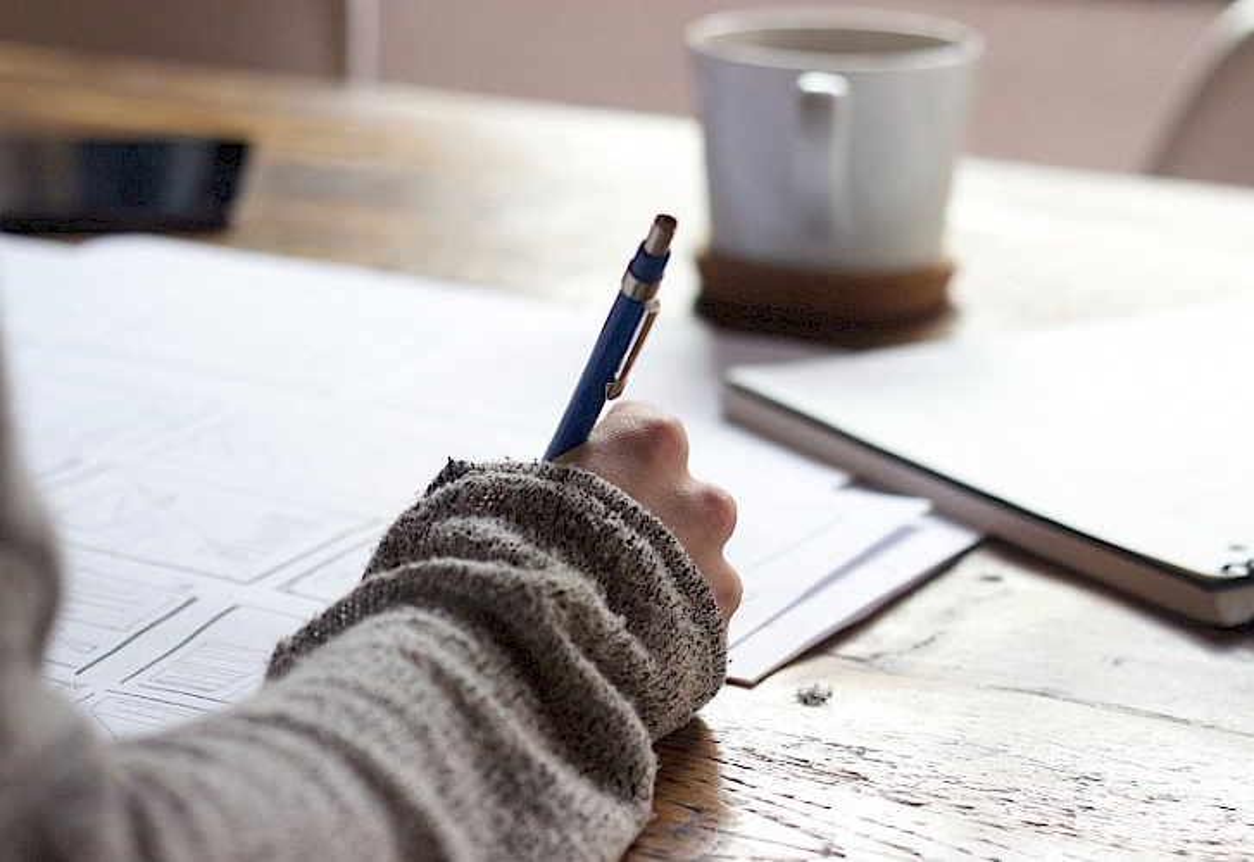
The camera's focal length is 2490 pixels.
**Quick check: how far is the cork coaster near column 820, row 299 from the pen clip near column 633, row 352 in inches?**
Approximately 12.1 inches

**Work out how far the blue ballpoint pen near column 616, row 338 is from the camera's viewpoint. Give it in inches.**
Approximately 23.6 inches

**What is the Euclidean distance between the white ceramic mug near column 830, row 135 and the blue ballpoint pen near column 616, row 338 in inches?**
Approximately 11.3 inches

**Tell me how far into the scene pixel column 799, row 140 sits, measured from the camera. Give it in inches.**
Approximately 34.4 inches

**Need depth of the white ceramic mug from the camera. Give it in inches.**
Approximately 34.1 inches

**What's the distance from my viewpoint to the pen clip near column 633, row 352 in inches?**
Approximately 23.8 inches

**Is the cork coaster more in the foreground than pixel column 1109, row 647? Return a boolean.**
False

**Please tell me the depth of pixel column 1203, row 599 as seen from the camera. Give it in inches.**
Approximately 25.2 inches

